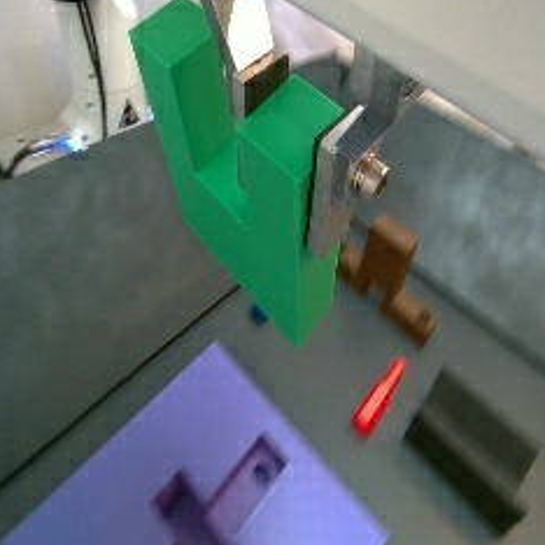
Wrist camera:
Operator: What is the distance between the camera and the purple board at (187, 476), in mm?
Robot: 334 millimetres
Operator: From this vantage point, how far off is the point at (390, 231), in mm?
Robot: 504 millimetres
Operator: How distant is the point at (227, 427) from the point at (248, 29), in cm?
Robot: 30.2 centimetres
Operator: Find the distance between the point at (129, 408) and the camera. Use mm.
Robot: 423 millimetres
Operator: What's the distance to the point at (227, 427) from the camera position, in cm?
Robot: 36.5 centimetres
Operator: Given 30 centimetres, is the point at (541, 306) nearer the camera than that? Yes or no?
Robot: No
